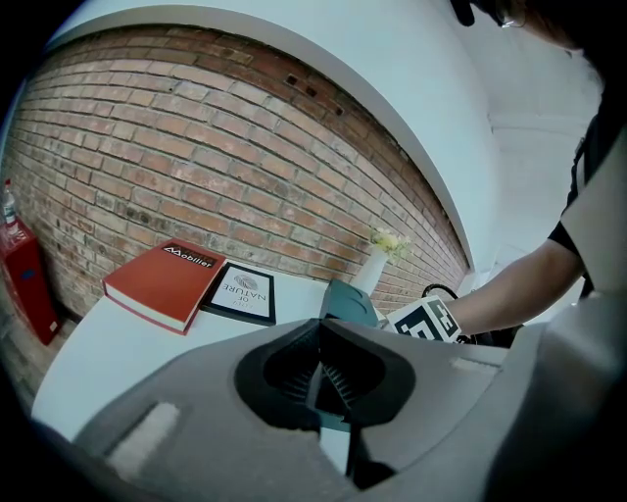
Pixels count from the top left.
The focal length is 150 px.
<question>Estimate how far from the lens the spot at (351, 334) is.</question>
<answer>Looks like 8.0 cm.</answer>
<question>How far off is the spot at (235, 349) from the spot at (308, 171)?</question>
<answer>Looks like 50.7 cm.</answer>
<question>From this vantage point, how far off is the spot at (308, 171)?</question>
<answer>Maybe 46.3 cm.</answer>
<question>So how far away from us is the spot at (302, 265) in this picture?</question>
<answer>That's 57.7 cm.</answer>
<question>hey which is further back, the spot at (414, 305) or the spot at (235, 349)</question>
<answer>That would be the spot at (414, 305).</answer>
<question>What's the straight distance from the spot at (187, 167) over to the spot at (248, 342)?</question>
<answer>It's about 51.0 cm.</answer>
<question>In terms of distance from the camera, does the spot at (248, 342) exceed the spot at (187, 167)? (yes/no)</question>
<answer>no</answer>
